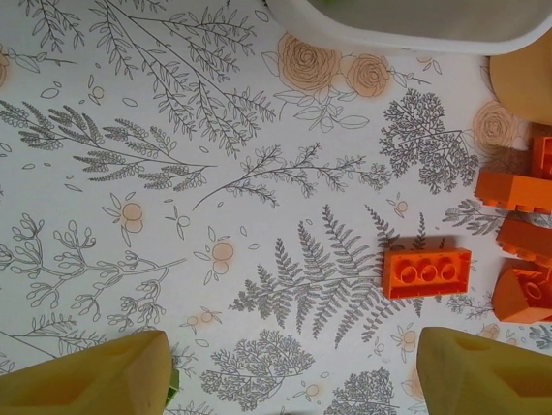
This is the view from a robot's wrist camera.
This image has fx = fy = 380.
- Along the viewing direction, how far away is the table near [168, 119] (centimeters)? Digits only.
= 21.6
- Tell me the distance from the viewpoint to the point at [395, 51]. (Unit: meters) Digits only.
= 0.230
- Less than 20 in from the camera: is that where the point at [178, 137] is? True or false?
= True
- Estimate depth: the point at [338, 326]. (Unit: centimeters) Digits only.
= 26.3
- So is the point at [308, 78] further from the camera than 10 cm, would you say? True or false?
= True
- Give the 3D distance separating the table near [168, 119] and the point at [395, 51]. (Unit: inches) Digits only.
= 5.7
